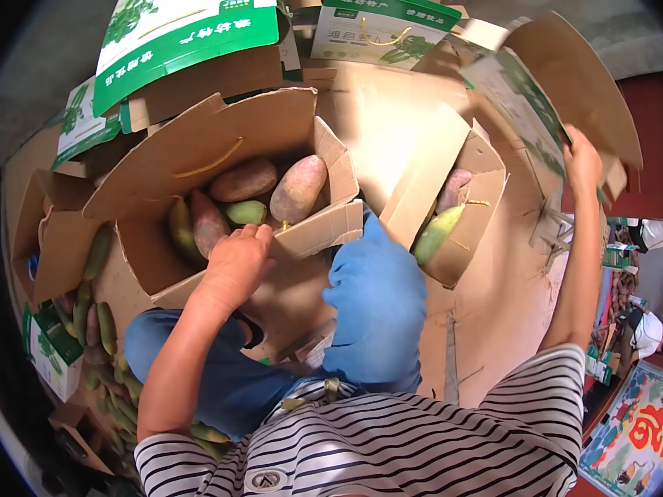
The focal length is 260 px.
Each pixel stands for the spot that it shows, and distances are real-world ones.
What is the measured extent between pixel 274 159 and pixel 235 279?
0.28 m

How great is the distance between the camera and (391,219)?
467 millimetres

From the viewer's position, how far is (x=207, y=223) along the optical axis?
0.43 m

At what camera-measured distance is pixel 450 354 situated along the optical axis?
862 millimetres

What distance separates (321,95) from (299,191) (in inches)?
17.71

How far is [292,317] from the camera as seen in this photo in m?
0.72

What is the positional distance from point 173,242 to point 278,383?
1.160ft

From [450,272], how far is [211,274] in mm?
500

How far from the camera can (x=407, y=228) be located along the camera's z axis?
487mm

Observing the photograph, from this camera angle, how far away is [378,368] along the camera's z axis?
314mm

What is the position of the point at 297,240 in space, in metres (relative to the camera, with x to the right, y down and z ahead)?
(-0.050, -0.012, 0.372)

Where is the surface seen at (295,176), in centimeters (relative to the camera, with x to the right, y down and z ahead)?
(-6.5, -13.0, 44.5)

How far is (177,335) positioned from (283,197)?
316mm

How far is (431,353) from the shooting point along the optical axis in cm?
84.0

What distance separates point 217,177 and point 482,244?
863 millimetres

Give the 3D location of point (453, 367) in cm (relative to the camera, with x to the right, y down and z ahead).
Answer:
(49.3, 48.3, 87.3)

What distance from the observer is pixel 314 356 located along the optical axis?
585 mm

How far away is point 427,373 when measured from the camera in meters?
0.85
